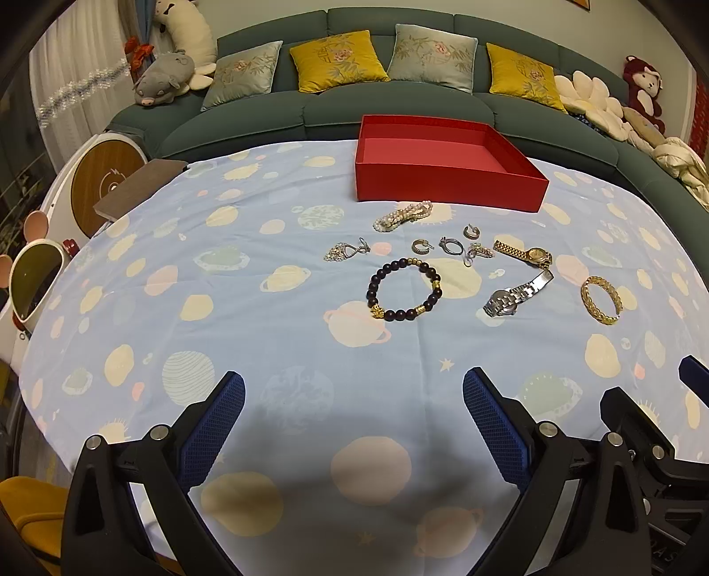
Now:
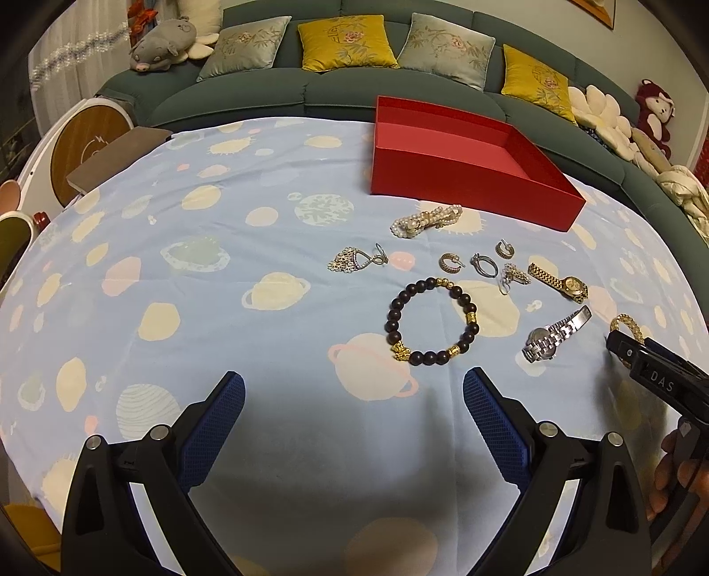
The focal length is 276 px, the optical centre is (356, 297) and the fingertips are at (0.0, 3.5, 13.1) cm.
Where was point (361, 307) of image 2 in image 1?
[349, 283]
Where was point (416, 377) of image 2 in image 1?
[389, 329]
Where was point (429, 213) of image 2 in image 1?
[403, 210]
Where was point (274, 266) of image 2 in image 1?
[283, 261]
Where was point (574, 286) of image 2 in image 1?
[537, 255]
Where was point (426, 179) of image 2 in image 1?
[403, 183]
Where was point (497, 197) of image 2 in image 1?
[467, 191]
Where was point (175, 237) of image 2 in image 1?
[204, 248]
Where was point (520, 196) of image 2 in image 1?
[489, 187]
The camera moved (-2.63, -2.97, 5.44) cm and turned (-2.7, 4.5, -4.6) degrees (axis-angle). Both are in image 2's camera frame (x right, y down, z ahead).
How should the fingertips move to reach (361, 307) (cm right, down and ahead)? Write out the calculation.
Match in image 1: (349, 283)
Lens distortion: small
Corrected for the turn = (349, 283) rotated by (2.7, -4.5, 4.6) degrees = (329, 268)
Parallax in y = 268 − 307 = -39 px
Pixels from centre = 268 − 297 = -29 px
Depth = (focal length × move down − pixels from centre × move ahead) / parallax = (276 × (-2.97) − (-29) × 5.44) / (-39) = (-819.72 − (-157.76)) / (-39) = -661.96 / (-39) = 17.0 cm
Right of the camera = (x − centre x) × depth / focal length = (361 − 356) × 17.0 / 276 = 0.3 cm
Down from the camera = (y − centre y) × depth / focal length = (307 − 297) × 17.0 / 276 = 0.6 cm
Offset = (right, down, depth) − fingertips = (0.3, 0.6, 17.0) − (0.0, 3.5, 13.1) = (0.3, -2.9, 3.9) cm
Would the fingertips close on that exact spot? no
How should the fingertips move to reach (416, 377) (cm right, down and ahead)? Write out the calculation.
Match in image 1: (389, 329)
Lens distortion: small
Corrected for the turn = (389, 329) rotated by (2.7, -4.5, 4.6) degrees = (365, 317)
Parallax in y = 317 − 377 = -60 px
Pixels from centre = 317 − 297 = 20 px
Depth = (focal length × move down − pixels from centre × move ahead) / parallax = (276 × (-2.97) − 20 × 5.44) / (-60) = (-819.72 − 108.8) / (-60) = -928.52 / (-60) = 15.5 cm
Right of the camera ≈ 3.5 cm
Down from the camera ≈ 4.7 cm
Offset = (right, down, depth) − fingertips = (3.5, 4.7, 15.5) − (0.0, 3.5, 13.1) = (3.5, 1.2, 2.4) cm
Would the fingertips close on that exact spot? no
